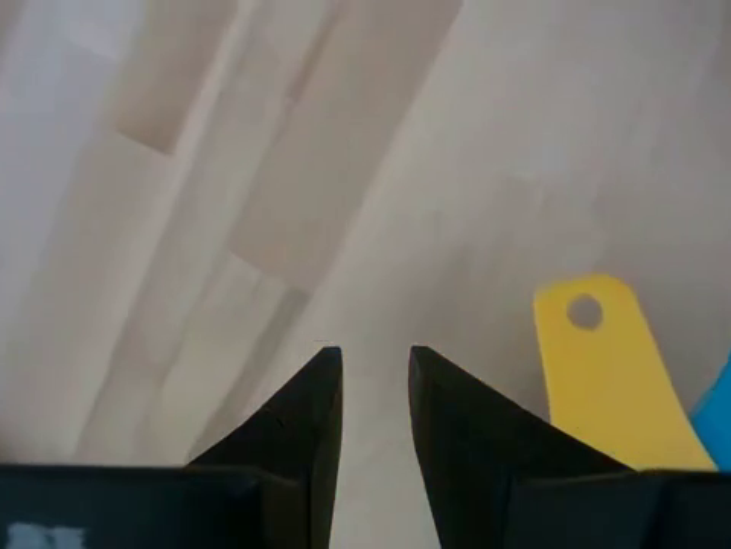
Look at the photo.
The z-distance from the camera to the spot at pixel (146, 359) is 22.9 cm.
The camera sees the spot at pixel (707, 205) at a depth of 19.2 cm.
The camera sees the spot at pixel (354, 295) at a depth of 21.3 cm.
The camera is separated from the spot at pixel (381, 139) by 21.1 cm.
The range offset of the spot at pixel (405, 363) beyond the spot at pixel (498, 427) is 13.9 cm.
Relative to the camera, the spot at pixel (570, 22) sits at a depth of 19.9 cm.
